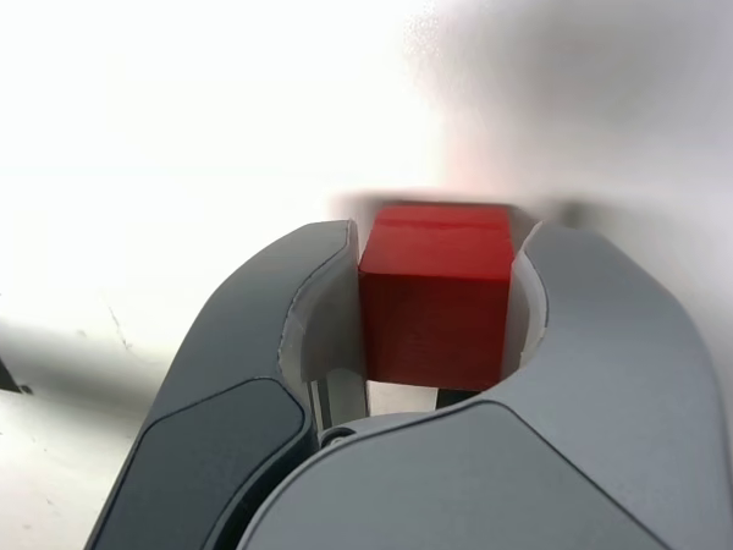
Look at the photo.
the depth at the surface at x=5, y=512 (inches)? Leave out the unit.
Answer: 16.0
Estimate depth: the surface at x=539, y=155. (Unit: inches) Leave out the unit.
Answer: 5.7
Which one is deeper in the image, the surface at x=336, y=188 or the surface at x=395, y=75?
Answer: surface at x=336, y=188
quick q: the surface at x=722, y=304 farther from cam than the surface at x=235, y=401? (Y/N)
Answer: Y.
